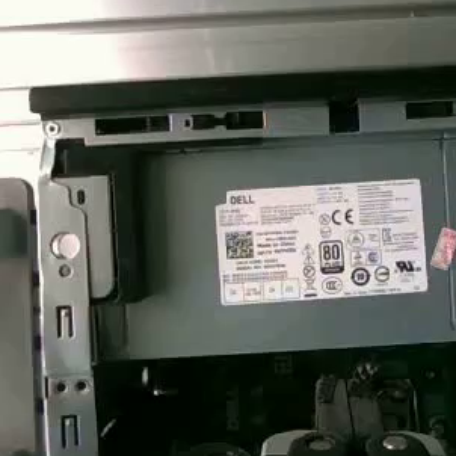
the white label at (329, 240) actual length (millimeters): 77
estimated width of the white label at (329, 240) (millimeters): 42
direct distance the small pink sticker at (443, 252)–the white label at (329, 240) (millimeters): 43
